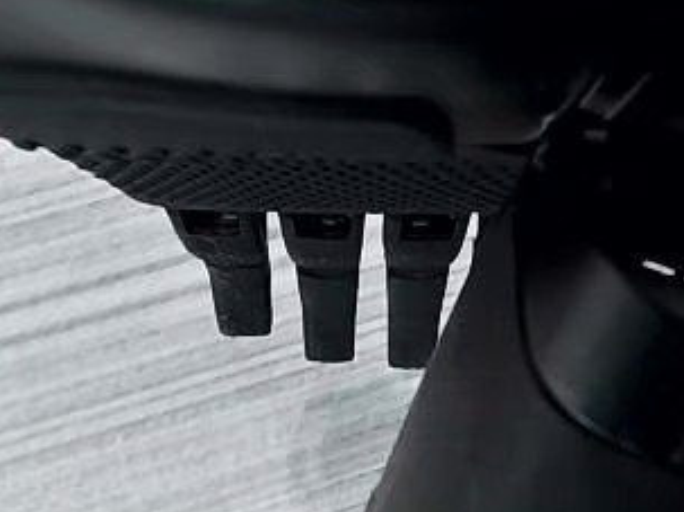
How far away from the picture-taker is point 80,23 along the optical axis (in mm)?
55

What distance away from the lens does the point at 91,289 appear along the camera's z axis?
1.595ft

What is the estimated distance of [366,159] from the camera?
0.067 meters

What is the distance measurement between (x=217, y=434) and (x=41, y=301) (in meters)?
0.153

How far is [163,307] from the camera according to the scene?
48.0 cm

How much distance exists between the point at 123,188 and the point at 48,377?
16.92 inches

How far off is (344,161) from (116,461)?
1.412ft

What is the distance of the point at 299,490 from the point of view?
0.437m

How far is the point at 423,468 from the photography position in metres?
0.062

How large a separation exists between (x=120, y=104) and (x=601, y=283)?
4.2 cm

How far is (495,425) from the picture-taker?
5.5cm

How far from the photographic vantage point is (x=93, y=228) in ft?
1.645

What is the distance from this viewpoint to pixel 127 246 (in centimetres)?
49.6

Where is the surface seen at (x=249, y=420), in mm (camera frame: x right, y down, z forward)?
(-62, 111, 453)

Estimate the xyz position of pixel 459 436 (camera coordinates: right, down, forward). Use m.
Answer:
(0.010, 0.016, 0.059)

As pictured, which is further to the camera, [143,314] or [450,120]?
[143,314]

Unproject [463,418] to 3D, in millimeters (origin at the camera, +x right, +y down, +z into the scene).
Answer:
(11, 14, 59)

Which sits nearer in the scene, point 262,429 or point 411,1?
point 411,1

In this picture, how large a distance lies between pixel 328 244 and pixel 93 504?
15.14 inches

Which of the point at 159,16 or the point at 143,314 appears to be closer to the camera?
the point at 159,16
